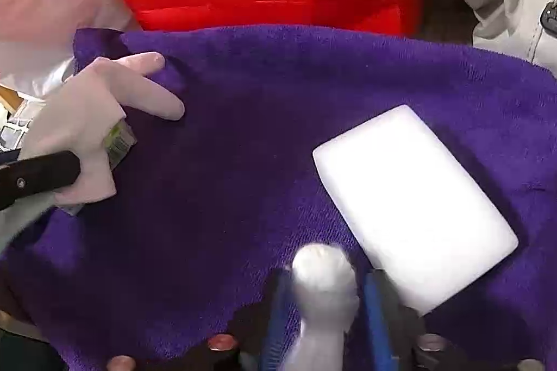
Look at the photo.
Query: Set the gripper width for the white sponge block at (420, 218): how wide is it? No need to be exact. Say it as you would aloud.
Result: Five centimetres
Query: How far do you reckon the white sponge block at (420, 218) is from the purple towel at (221, 193)? No need to be exact. Say it as you would aloud.
Result: Eleven centimetres
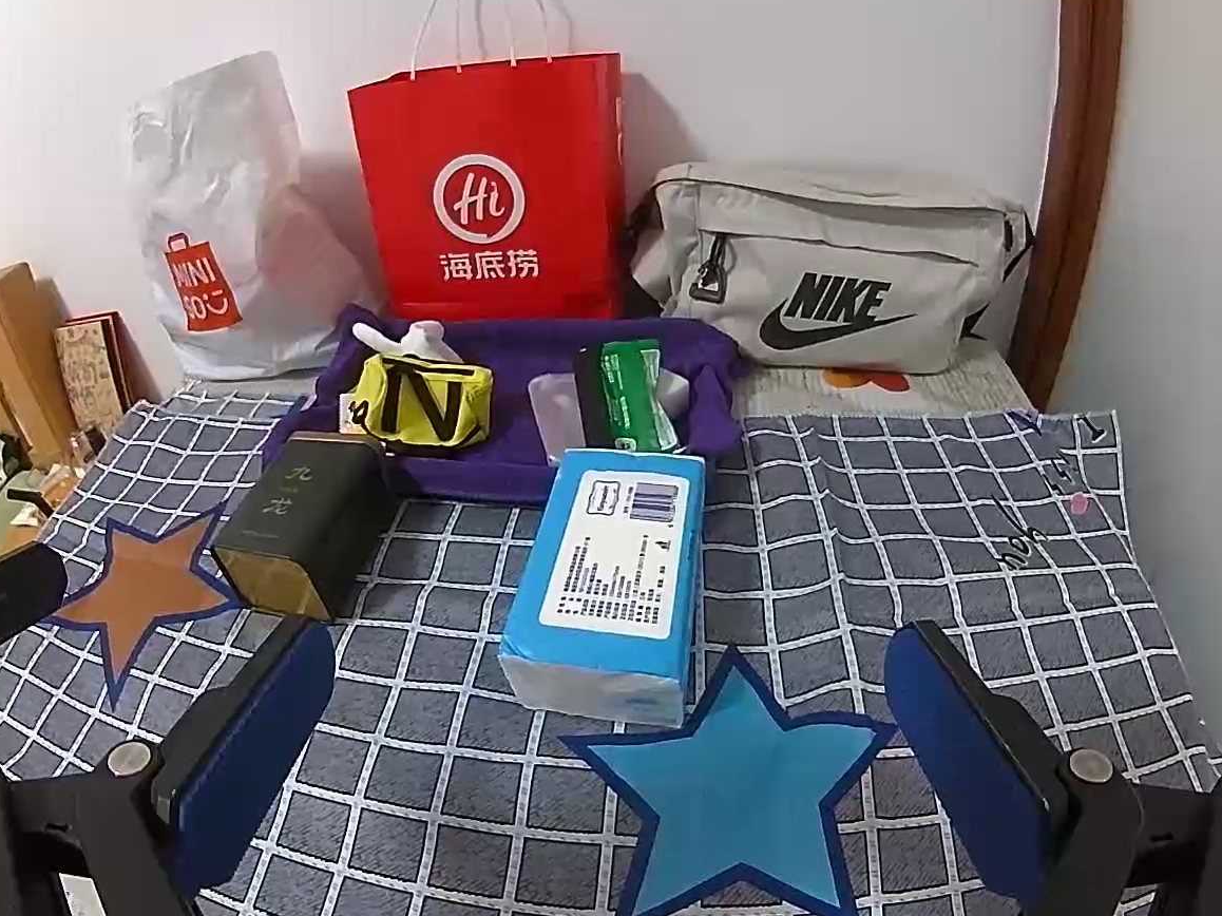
Query: Set the gripper width for the blue tissue pack at (606, 600): how wide is it? No need to be exact. Say it as you would aloud.
Result: Nine centimetres
Query: How far do you reckon the blue tissue pack at (606, 600) is from the blue star at (734, 796)? No need to be exact. Say it as you would aloud.
Result: Twelve centimetres
